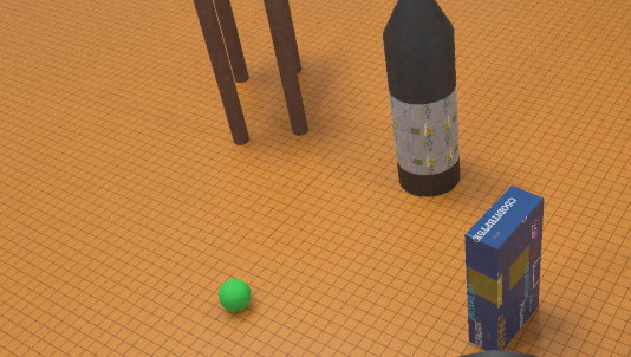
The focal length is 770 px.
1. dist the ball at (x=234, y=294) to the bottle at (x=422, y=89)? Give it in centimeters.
33.8
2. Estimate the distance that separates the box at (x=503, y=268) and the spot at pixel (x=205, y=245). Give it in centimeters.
44.9
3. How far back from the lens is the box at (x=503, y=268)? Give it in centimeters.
75.4
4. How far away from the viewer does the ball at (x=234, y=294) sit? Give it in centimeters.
92.2
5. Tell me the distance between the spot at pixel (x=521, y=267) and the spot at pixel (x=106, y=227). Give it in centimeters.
60.4
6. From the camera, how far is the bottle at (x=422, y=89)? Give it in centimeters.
94.1
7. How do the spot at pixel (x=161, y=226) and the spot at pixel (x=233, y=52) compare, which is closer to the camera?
spot at pixel (x=161, y=226)
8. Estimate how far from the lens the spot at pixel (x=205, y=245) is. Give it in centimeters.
105.0
